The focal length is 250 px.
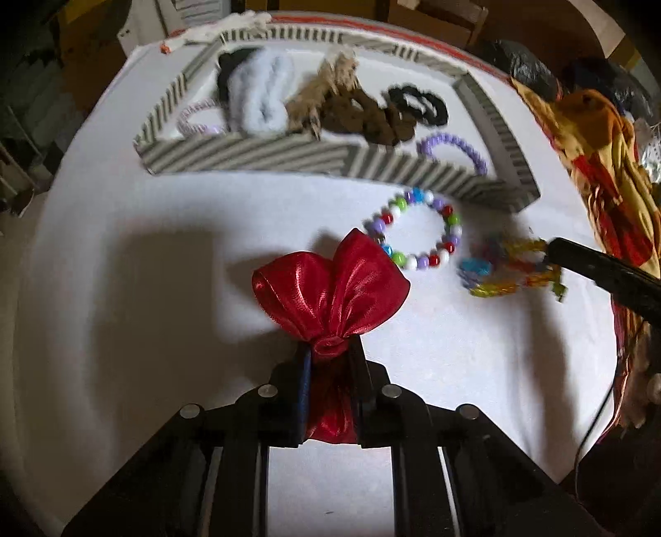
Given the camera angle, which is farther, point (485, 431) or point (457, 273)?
point (457, 273)

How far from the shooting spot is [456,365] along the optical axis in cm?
14.6

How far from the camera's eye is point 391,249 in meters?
0.16

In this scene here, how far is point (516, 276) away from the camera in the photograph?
0.17 metres

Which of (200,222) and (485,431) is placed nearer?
(485,431)

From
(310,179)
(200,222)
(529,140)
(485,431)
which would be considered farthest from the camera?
(529,140)

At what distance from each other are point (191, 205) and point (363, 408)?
0.512 ft

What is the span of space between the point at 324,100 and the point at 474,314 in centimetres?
19.1

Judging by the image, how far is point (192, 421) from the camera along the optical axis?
5.9 centimetres

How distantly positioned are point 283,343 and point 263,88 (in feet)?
0.52

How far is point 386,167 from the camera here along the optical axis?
0.16m

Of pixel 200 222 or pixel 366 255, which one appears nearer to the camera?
pixel 366 255

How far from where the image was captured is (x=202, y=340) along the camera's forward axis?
12.7 centimetres

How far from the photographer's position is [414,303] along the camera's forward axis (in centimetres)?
15.3

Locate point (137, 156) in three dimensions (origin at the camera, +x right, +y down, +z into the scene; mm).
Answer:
(-166, -104, 151)

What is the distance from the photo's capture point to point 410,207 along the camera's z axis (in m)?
0.17

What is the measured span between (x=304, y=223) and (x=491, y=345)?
0.520 feet

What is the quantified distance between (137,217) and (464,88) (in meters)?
0.40

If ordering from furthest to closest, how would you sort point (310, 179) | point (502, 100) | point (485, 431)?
1. point (502, 100)
2. point (310, 179)
3. point (485, 431)

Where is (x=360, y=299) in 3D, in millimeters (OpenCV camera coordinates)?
(13, 10, 114)

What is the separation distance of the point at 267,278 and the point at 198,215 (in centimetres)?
8.0

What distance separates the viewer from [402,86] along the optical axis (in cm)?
20.9

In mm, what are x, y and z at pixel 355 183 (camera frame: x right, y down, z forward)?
(17, -66, 170)
